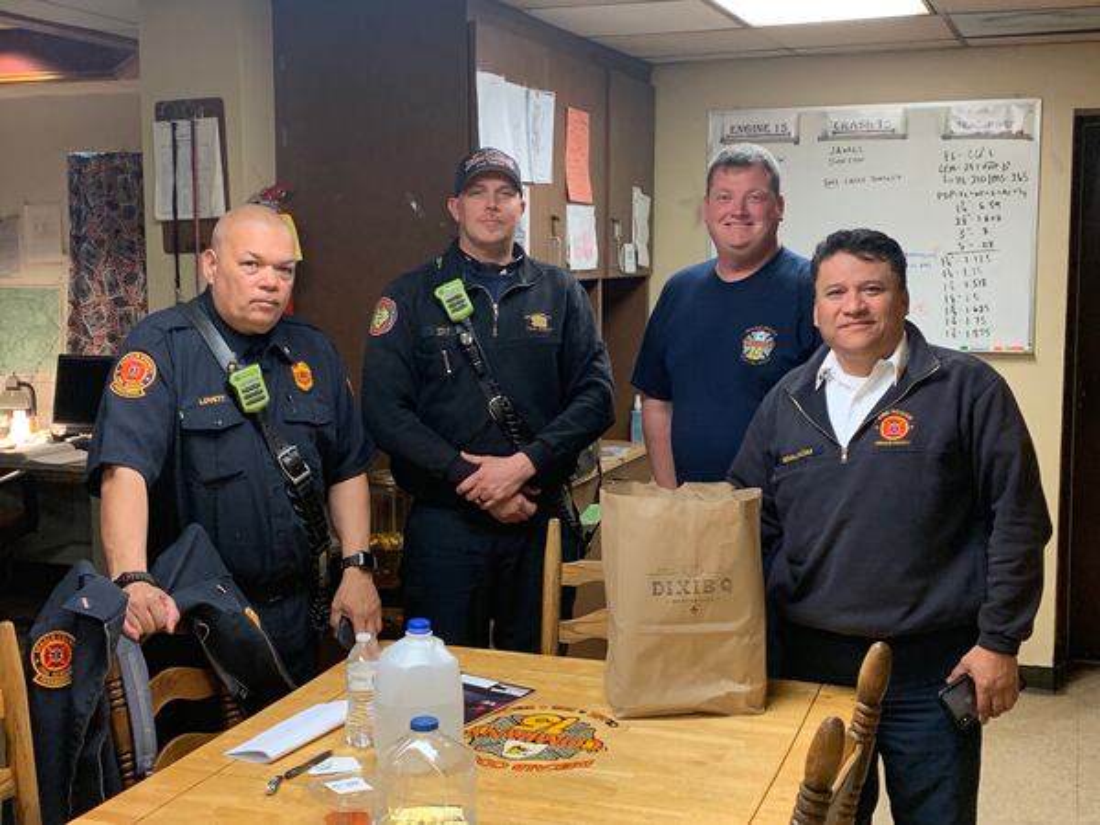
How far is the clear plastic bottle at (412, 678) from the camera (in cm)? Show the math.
Endpoints: (428, 619), (377, 753)
Real size ≈ 20.2 cm
Size in pixels = √((428 − 377)² + (753 − 619)²) = 143 px
Focal length ≈ 1300 px
Depth = focal length × real size / size in pixels = 1300 × 20.2 / 143 = 183.6 cm
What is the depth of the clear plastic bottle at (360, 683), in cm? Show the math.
Endpoints: (365, 632), (355, 748)
Real size ≈ 18.0 cm
Size in pixels = √((365 − 355)² + (748 − 632)²) = 116 px
Depth = focal length × real size / size in pixels = 1300 × 18.0 / 116 = 201.7 cm
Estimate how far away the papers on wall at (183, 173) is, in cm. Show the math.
Endpoints: (188, 119), (188, 220)
Real size ≈ 28.3 cm
Size in pixels = 220 − 119 = 101 px
Depth = focal length × real size / size in pixels = 1300 × 28.3 / 101 = 364.3 cm
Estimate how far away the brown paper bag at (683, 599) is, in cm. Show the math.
Endpoints: (685, 483), (685, 714)
Real size ≈ 36.1 cm
Size in pixels = 714 − 483 = 231 px
Depth = focal length × real size / size in pixels = 1300 × 36.1 / 231 = 203.2 cm
